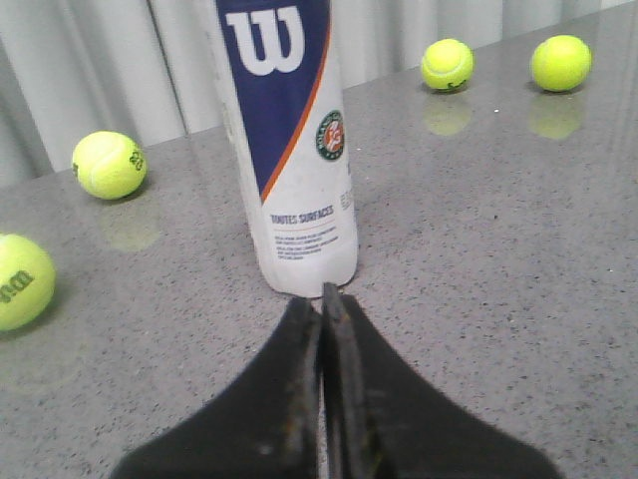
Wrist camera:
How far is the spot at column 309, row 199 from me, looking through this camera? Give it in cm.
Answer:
29.0 cm
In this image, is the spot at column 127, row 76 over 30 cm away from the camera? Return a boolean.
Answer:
true
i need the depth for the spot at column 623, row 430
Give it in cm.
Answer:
22.5 cm
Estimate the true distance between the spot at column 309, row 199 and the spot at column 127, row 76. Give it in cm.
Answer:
41.0 cm
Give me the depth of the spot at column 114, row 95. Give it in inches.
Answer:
23.8 in
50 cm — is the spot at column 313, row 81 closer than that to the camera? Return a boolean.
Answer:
true
